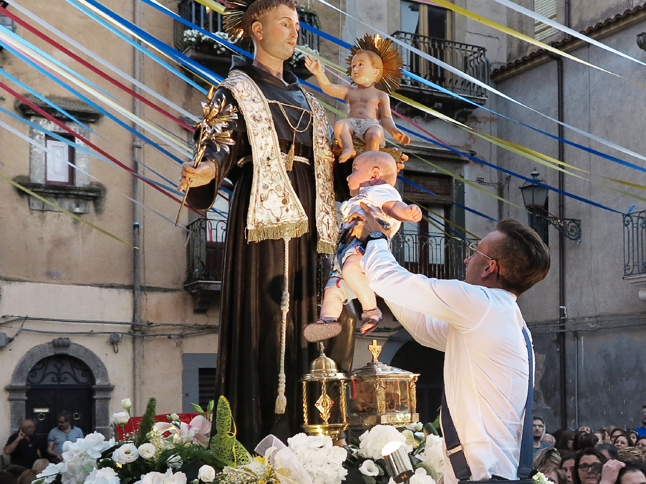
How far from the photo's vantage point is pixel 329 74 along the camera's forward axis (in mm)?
15547

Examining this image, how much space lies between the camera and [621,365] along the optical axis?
53.0 ft

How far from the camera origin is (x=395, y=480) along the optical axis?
10.4ft

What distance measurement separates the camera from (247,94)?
4.40 m

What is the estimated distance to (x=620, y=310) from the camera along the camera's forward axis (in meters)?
16.2

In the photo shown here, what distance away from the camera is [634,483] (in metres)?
5.84

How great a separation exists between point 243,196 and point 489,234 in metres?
1.28

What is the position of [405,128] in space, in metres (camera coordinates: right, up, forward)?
(1.24, 1.71, 15.89)

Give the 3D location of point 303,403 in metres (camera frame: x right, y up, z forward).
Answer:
(-0.08, -0.64, 4.18)

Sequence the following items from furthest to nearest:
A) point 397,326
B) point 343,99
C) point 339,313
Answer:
point 397,326 > point 343,99 > point 339,313

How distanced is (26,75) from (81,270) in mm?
2808

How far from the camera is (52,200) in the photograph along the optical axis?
14764 mm

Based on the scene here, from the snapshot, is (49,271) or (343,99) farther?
(49,271)

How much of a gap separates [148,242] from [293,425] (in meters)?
11.5

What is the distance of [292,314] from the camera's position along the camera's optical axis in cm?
436

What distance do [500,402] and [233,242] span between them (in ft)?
5.12

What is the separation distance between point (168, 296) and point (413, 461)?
12.1m

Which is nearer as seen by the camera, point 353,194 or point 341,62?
point 353,194

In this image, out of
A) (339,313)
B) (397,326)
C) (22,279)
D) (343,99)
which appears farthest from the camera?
(397,326)

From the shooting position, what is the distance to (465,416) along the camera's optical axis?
10.7 feet

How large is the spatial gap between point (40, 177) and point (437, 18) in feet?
25.6

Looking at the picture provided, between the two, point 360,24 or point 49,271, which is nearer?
point 49,271

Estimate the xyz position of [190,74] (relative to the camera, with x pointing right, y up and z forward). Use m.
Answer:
(-1.99, 2.52, 15.96)
